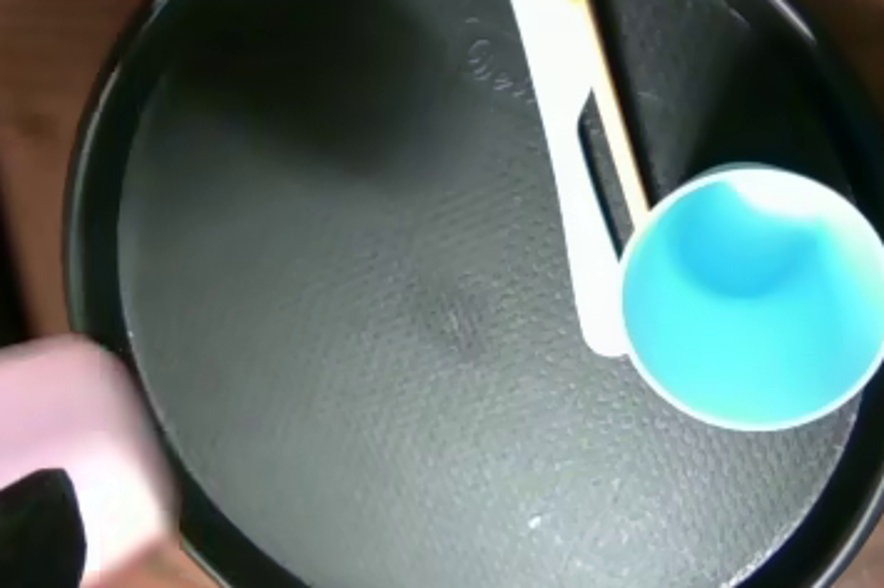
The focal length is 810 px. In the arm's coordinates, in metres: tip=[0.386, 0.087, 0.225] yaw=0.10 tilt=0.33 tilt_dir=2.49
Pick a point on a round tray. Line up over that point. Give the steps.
Round tray: pixel (466, 512)
Going straight down, the gripper lands at: (621, 252)
Offset right in the image ≈ -0.070 m
Offset up in the image ≈ -0.142 m
Image right, in the arm's axes = (cos(yaw), sin(yaw)) = (cos(0.10), sin(0.10)) = (0.995, 0.100)
Image up, in the arm's axes = (-sin(yaw), cos(yaw)) = (-0.100, 0.995)
Move = offset right × image right + offset up × image up = -0.070 × (0.995, 0.100) + (-0.142) × (-0.100, 0.995) = (-0.055, -0.148) m
Target = tip + move = (0.386, 0.087) + (-0.055, -0.148) = (0.331, -0.061) m
Distance to move = √((-0.055)² + (-0.148)²) = 0.158 m
Already lined up (within 0.02 m)? 0.158 ≥ 0.02, so no
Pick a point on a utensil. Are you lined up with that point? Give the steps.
Utensil: pixel (551, 28)
Going straight down, the gripper lands at: (621, 252)
Offset right in the image ≈ -0.034 m
Offset up in the image ≈ 0.069 m
Image right, in the arm's axes = (cos(yaw), sin(yaw)) = (cos(0.10), sin(0.10)) = (0.995, 0.100)
Image up, in the arm's axes = (-sin(yaw), cos(yaw)) = (-0.100, 0.995)
Move = offset right × image right + offset up × image up = -0.034 × (0.995, 0.100) + 0.069 × (-0.100, 0.995) = (-0.041, 0.065) m
Target = tip + move = (0.386, 0.087) + (-0.041, 0.065) = (0.345, 0.152) m
Distance to move = √((-0.041)² + 0.065²) = 0.077 m
Lined up (within 0.02 m)? 0.077 ≥ 0.02, so no
